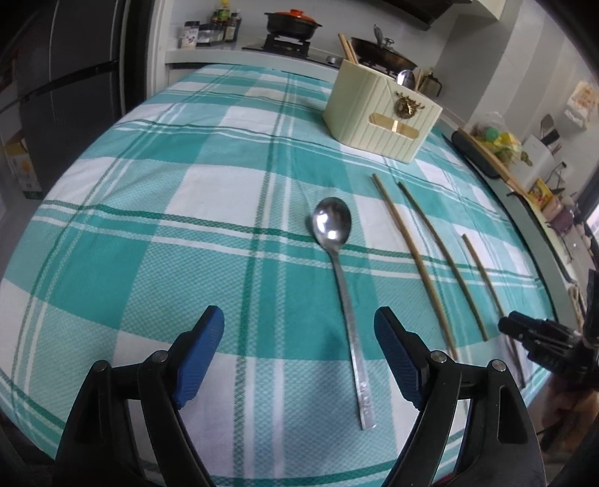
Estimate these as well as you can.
Between the spot at pixel (366, 63) and the spot at pixel (236, 248), the one closer to the camera is the spot at pixel (236, 248).
The segment joining the teal-and-white checked worktop at (187, 209) and the spot at pixel (327, 144) has a length of 22.3 cm.
The depth of the teal-and-white checked worktop at (187, 209) is 17.3 cm.
As far as I can tell, the spot at pixel (403, 335) is 8.6 cm from the camera.
The camera depth at the spot at pixel (288, 121) is 32.7 cm.
Measured from the camera, the farther of the spot at pixel (302, 91) and the spot at pixel (343, 207) is the spot at pixel (302, 91).
The z-distance from the camera to the spot at pixel (327, 144) is 30.7 cm.
